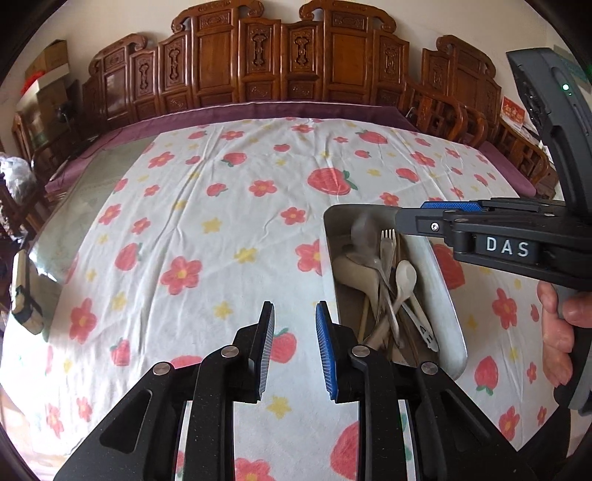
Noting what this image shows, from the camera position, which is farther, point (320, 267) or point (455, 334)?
point (320, 267)

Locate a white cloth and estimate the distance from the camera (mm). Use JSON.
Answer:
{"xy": [222, 229], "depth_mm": 301}

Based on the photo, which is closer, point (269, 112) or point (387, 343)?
point (387, 343)

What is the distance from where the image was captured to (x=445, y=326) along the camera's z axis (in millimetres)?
189

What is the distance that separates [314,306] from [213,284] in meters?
0.118

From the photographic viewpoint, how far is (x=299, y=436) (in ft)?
0.516

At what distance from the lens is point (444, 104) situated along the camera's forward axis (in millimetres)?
638

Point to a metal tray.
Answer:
(450, 296)

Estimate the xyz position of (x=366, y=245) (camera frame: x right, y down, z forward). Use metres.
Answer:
(0.087, -0.007, 0.269)

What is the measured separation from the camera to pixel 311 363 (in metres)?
0.202

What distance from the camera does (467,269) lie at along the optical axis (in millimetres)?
268

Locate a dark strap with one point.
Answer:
[24, 292]

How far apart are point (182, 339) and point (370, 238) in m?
0.250

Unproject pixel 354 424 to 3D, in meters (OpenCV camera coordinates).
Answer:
(0.055, 0.162, 0.164)

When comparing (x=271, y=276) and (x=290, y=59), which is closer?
(x=271, y=276)

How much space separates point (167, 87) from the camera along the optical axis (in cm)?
88.1

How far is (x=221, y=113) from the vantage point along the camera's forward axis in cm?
88.3

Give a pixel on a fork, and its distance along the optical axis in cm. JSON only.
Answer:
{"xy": [389, 234], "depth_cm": 27.1}

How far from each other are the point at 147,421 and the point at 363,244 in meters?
0.267

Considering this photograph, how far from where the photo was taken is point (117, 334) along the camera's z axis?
0.658ft

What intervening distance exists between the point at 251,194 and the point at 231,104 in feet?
3.094
